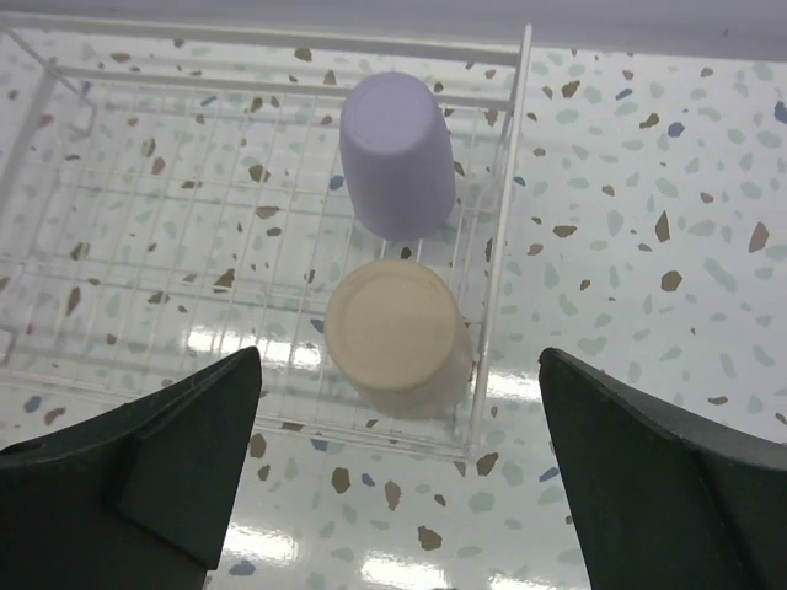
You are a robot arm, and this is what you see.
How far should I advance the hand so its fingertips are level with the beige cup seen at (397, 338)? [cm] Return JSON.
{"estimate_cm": 4.1}
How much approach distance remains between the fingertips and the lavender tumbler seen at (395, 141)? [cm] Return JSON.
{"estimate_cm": 15.1}
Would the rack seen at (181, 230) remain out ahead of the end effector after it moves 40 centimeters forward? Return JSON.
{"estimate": false}
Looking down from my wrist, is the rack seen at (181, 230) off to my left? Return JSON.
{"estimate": true}
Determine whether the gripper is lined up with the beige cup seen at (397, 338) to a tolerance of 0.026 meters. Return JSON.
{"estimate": false}
